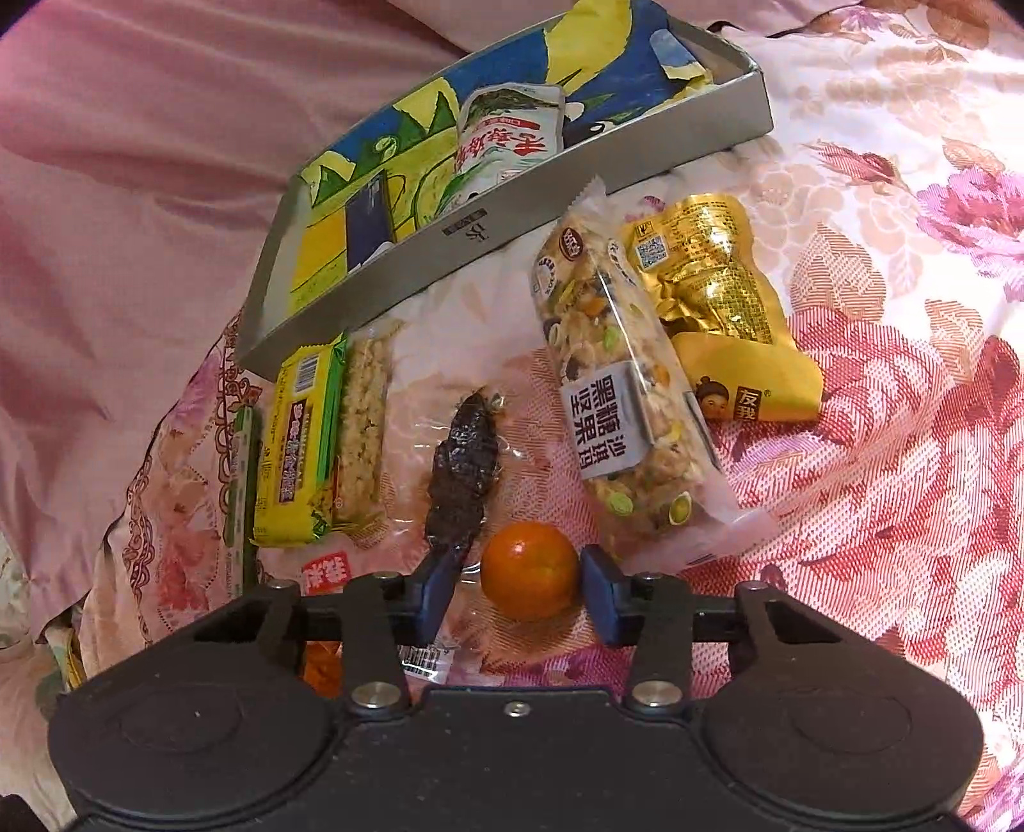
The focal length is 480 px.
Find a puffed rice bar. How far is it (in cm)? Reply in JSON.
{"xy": [365, 436], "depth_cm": 22.0}
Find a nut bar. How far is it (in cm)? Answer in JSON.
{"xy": [621, 410], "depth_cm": 13.6}
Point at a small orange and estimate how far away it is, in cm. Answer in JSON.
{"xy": [530, 570], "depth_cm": 13.1}
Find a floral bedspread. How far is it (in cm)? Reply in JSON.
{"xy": [896, 397], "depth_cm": 11.6}
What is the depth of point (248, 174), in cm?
36.9
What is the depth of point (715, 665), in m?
0.12
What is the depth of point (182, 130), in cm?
29.1
